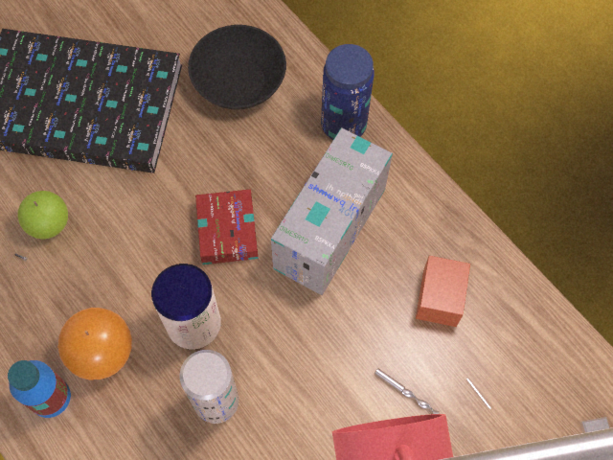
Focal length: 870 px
Q: Estimate the camera's range to the box at [330, 211]. Report lengths in mm. Answer in a sentence.
A: Along the camera's viewing axis, the box at [330, 211] is 1003 millimeters out.
Q: Is the bowl at [237, 66] more than 60 millimeters wide, edge to edge? Yes or no?
A: Yes.
Q: How much is the distance from the box at [330, 211] to the bowl at [237, 66]? Report lengths in mm. Answer in a sentence.
A: Between the box at [330, 211] and the bowl at [237, 66], the distance is 304 millimeters.
